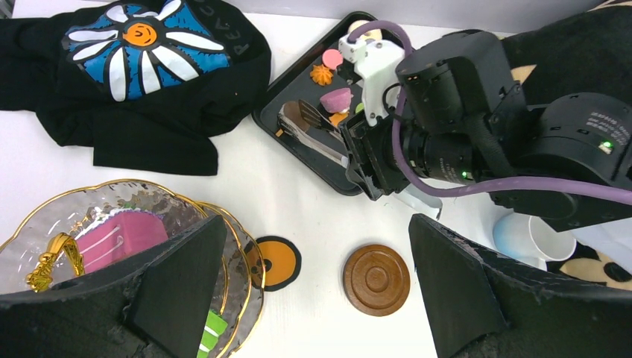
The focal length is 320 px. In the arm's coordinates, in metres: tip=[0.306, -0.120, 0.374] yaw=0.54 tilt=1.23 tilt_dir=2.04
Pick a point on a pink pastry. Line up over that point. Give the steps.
Pink pastry: at (120, 239)
Where the gripper would land: (273, 272)
Error right in the picture ≈ -0.117 m
Error up in the picture ≈ 0.004 m
Picture right, in the arm's axes = (cos(yaw), sin(yaw)) = (cos(0.54), sin(0.54)) = (0.858, 0.514)
Picture up, in the arm's axes = (-sin(yaw), cos(yaw)) = (-0.514, 0.858)
Move = error right × picture right + error up × picture up = -0.117 × (0.858, 0.514) + 0.004 × (-0.514, 0.858) = (-0.102, -0.057) m
Goal = tip + move = (0.306, -0.120) + (-0.102, -0.057) = (0.204, -0.177) m
Length of the move = √((-0.102)² + (-0.057)²) = 0.117 m
Lined up before moving (within 0.02 m)? 0.117 ≥ 0.02, so no
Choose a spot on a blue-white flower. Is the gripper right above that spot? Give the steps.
Blue-white flower: at (142, 45)
Where the gripper would land: (273, 272)
Error right in the picture ≈ -0.202 m
Error up in the picture ≈ 0.299 m
Picture right, in the arm's axes = (cos(yaw), sin(yaw)) = (cos(0.54), sin(0.54)) = (0.858, 0.514)
Picture up, in the arm's axes = (-sin(yaw), cos(yaw)) = (-0.514, 0.858)
Move = error right × picture right + error up × picture up = -0.202 × (0.858, 0.514) + 0.299 × (-0.514, 0.858) = (-0.327, 0.153) m
Goal = tip + move = (0.306, -0.120) + (-0.327, 0.153) = (-0.021, 0.033) m
Length of the move = √((-0.327)² + 0.153²) = 0.361 m
Lined up (within 0.02 m)? 0.361 ≥ 0.02, so no
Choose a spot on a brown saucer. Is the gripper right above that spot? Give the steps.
Brown saucer: at (376, 280)
Where the gripper would land: (273, 272)
Error right in the picture ≈ 0.160 m
Error up in the picture ≈ -0.011 m
Picture right, in the arm's axes = (cos(yaw), sin(yaw)) = (cos(0.54), sin(0.54)) = (0.858, 0.514)
Picture up, in the arm's axes = (-sin(yaw), cos(yaw)) = (-0.514, 0.858)
Move = error right × picture right + error up × picture up = 0.160 × (0.858, 0.514) + (-0.011) × (-0.514, 0.858) = (0.143, 0.073) m
Goal = tip + move = (0.306, -0.120) + (0.143, 0.073) = (0.449, -0.047) m
Length of the move = √(0.143² + 0.073²) = 0.161 m
Lined up (within 0.02 m)? 0.161 ≥ 0.02, so no
